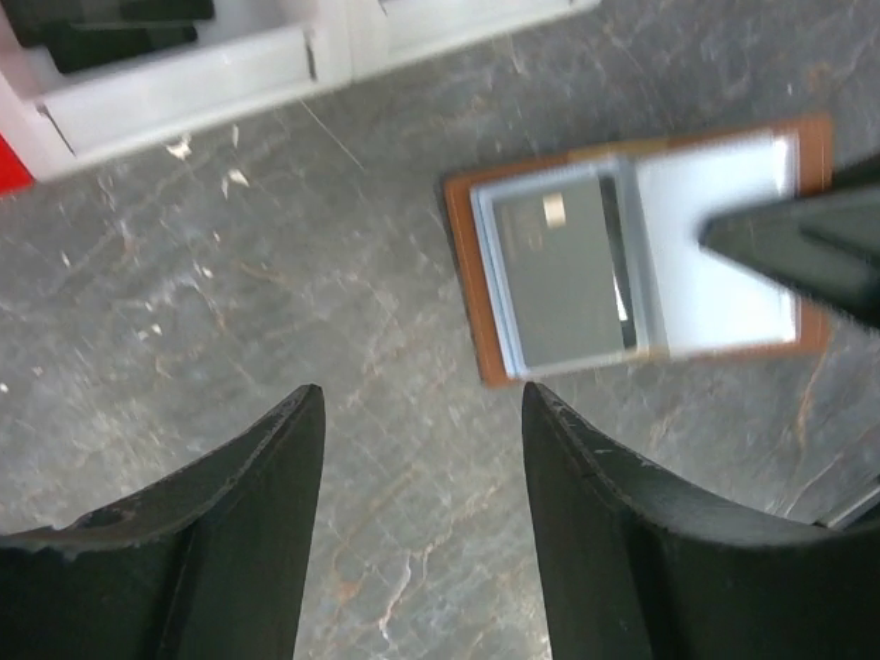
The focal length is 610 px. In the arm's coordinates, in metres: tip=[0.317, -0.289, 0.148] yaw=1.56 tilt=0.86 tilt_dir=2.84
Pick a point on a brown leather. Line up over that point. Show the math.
Brown leather: at (813, 127)
Spot straight below the gripper: (330, 344)
Offset right in the picture ≈ 0.167 m
Offset up in the picture ≈ 0.087 m
Picture right, in the arm's axes = (cos(yaw), sin(yaw)) = (cos(1.56), sin(1.56)) = (0.011, 1.000)
Picture up, in the arm's axes = (-sin(yaw), cos(yaw)) = (-1.000, 0.011)
Move = offset right · picture right + offset up · picture up = 0.167 · (0.011, 1.000) + 0.087 · (-1.000, 0.011) = (-0.085, 0.168) m
Target = tip + move = (0.317, -0.289) + (-0.085, 0.168) = (0.232, -0.121) m
Length of the move = √((-0.085)² + 0.168²) = 0.188 m
Lined up before the move (within 0.02 m)? 0.188 ≥ 0.02, so no
